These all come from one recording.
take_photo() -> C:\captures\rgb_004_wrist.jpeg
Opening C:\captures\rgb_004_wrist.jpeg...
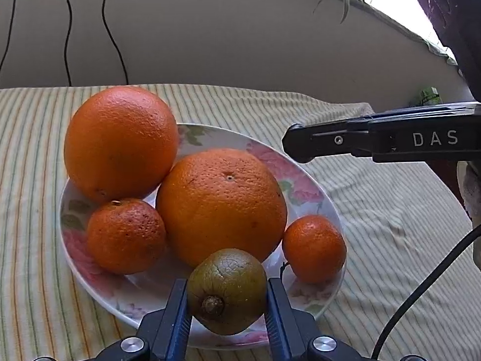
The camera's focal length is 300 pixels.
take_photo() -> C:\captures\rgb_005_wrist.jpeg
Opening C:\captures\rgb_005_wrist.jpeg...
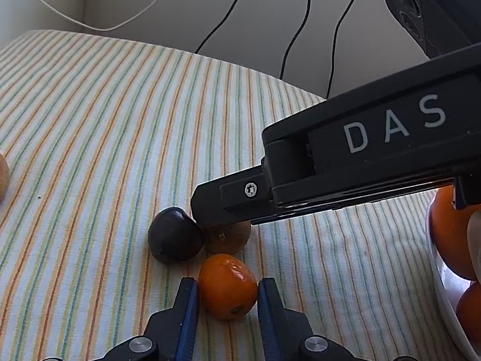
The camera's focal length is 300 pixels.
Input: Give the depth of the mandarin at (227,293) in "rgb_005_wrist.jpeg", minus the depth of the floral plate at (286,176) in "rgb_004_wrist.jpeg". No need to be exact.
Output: -119 mm.
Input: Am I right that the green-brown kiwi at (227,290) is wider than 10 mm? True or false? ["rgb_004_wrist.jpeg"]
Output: True.
